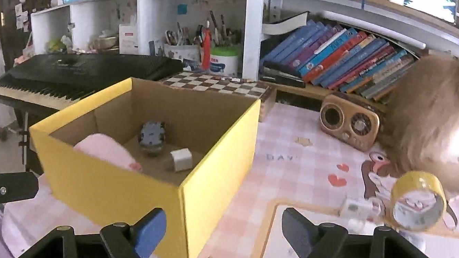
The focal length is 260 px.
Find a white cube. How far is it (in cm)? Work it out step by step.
Location: (180, 159)
Opposite edges: (179, 149), (184, 170)
Span in pixels = sqrt((184 - 179)^2 + (170 - 149)^2) = 22 px
True span ≈ 3.2 cm
Depth = focal length * true span / span in pixels = 260 * 3.2 / 22 = 37.8 cm
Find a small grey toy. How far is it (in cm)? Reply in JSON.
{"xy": [152, 138], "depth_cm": 39.9}
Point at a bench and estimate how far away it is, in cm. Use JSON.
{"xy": [301, 164], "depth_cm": 42.9}
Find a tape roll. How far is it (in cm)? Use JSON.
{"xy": [418, 205], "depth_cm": 33.8}
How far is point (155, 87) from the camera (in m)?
0.408
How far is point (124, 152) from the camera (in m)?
0.332
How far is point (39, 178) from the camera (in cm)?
35.1
